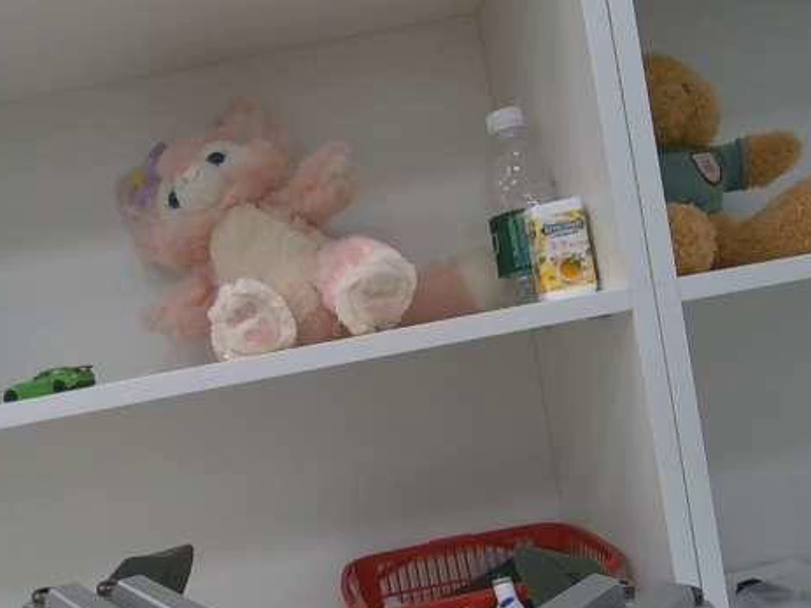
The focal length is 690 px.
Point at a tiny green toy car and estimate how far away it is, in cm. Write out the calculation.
Position in the image: (65, 377)
Edge pixels: (6, 391), (91, 373)
Size in pixels = √((91 − 6)² + (391 − 373)²) = 87 px
Actual size ≈ 7.7 cm
Distance = focal length × actual size / size in pixels = 690 × 7.7 / 87 = 61.1 cm
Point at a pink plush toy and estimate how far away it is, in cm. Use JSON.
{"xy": [218, 211], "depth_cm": 64.0}
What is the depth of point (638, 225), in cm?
51.4
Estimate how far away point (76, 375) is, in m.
0.590
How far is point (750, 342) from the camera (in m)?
0.754
